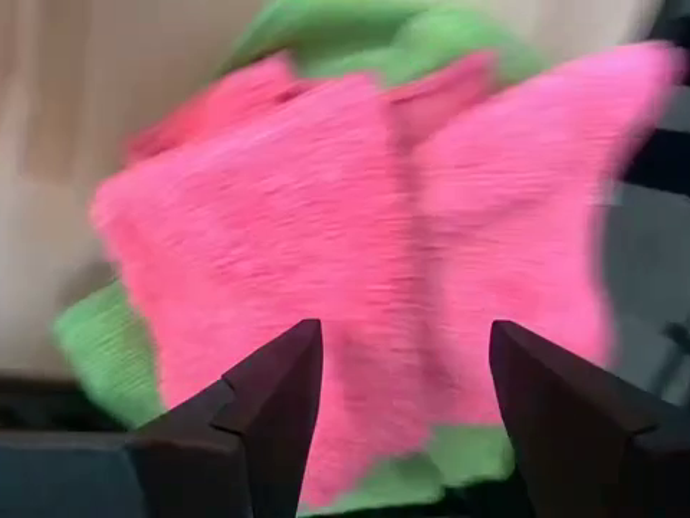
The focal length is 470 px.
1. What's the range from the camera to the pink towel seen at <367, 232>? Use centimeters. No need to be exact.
Approximately 14 centimeters.
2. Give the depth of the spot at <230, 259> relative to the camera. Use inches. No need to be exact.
Around 6 inches.
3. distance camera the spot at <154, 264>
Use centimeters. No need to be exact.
The spot at <154, 264> sits about 14 centimeters away.
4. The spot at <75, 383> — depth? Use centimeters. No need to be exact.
Looks like 20 centimeters.
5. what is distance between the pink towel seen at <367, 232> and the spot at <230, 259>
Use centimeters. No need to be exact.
Just about 4 centimeters.
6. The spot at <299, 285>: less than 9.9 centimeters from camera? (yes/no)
No
